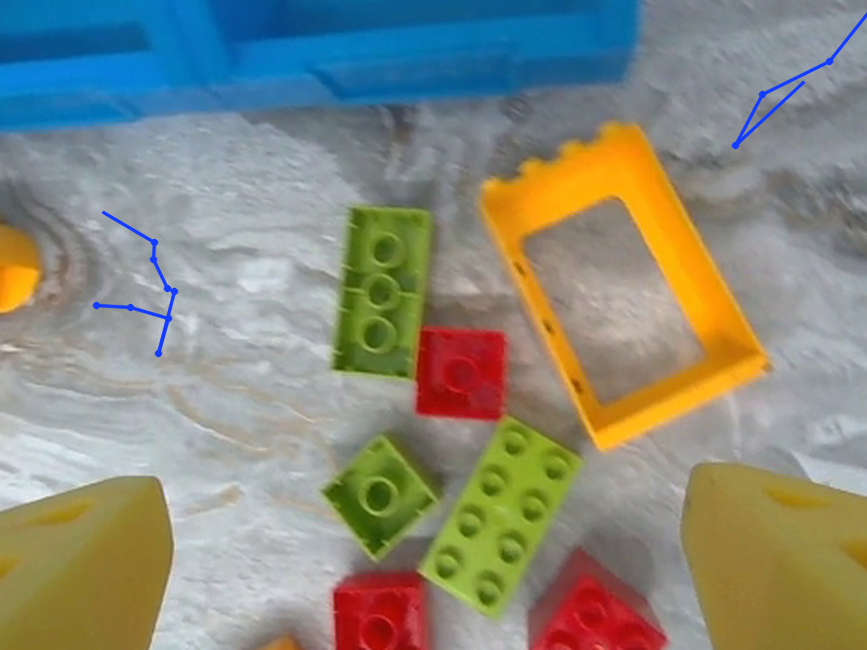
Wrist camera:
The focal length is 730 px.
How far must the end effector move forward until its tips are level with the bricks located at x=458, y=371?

That'd be 0.146 m.

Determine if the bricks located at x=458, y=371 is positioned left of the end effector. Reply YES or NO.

NO

